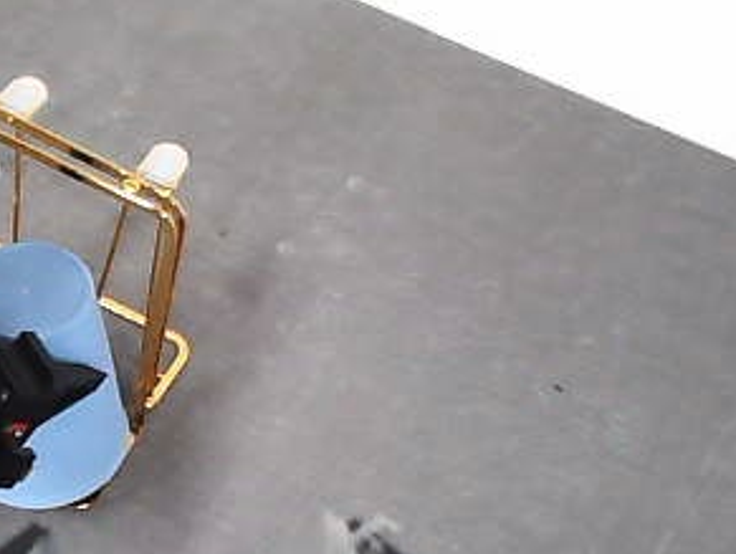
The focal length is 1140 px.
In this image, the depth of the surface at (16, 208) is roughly 632 mm.
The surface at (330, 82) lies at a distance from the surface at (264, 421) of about 294 mm.
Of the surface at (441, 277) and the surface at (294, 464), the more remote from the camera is the surface at (441, 277).
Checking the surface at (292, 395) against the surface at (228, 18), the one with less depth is the surface at (292, 395).
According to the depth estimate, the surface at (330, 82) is 817 mm from the camera.
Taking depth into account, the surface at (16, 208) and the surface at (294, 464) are 214 mm apart.
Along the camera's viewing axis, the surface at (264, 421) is 621 mm out.
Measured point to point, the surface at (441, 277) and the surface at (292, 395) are 142 mm apart.
